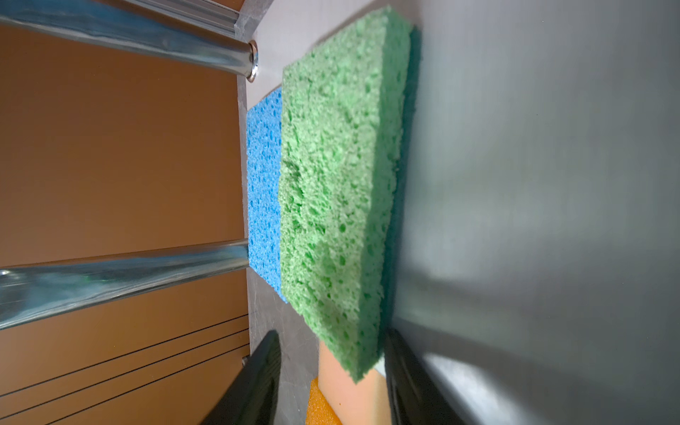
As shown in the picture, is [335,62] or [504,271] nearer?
[504,271]

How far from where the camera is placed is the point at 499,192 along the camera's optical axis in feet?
0.208

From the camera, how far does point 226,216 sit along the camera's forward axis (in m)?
0.526

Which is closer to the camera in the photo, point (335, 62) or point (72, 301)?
point (335, 62)

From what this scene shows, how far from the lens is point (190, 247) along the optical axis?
7.57 inches

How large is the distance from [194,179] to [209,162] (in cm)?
4.4

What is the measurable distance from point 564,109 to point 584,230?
2.5 cm

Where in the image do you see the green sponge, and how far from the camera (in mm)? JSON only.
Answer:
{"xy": [338, 184], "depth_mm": 89}

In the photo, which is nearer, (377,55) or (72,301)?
(377,55)

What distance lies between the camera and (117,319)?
1.484ft

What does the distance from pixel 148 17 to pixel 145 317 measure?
1.703 ft

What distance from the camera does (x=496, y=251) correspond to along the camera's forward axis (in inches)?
2.56

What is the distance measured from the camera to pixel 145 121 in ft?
1.421

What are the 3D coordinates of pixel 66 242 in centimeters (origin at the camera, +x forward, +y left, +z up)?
(39.8, 44.4, -5.7)

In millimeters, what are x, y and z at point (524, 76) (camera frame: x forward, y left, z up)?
(57, -46, 29)

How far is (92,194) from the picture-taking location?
1.336 feet

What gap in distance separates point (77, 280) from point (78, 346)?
1.447 feet

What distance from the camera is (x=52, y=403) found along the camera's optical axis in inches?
16.24
